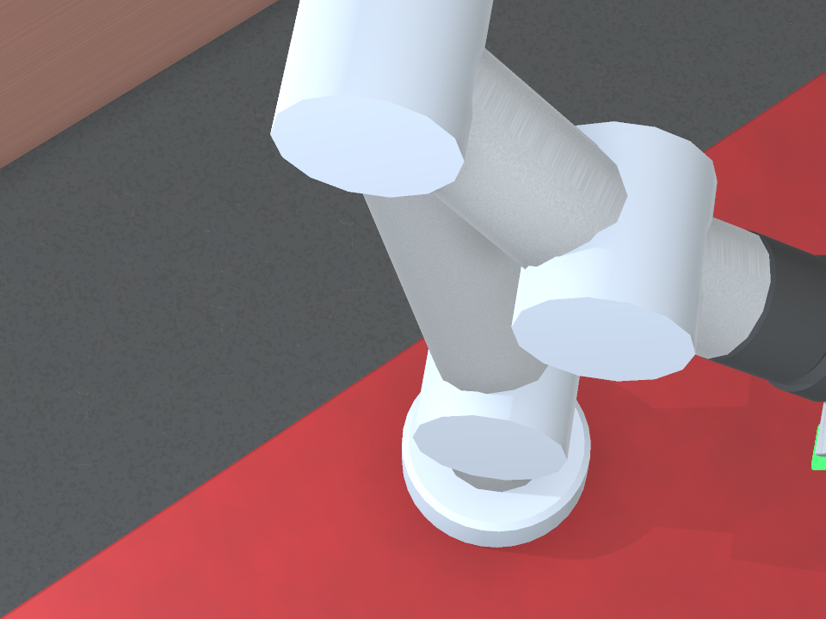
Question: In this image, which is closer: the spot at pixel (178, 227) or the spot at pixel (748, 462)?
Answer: I'd say the spot at pixel (748, 462).

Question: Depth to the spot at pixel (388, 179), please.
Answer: I'd say 111.0 cm.

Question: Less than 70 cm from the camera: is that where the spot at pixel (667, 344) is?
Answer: no

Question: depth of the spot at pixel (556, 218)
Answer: Roughly 112.3 cm from the viewpoint.

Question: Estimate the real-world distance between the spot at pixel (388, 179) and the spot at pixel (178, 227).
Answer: I'd say 155.5 cm.

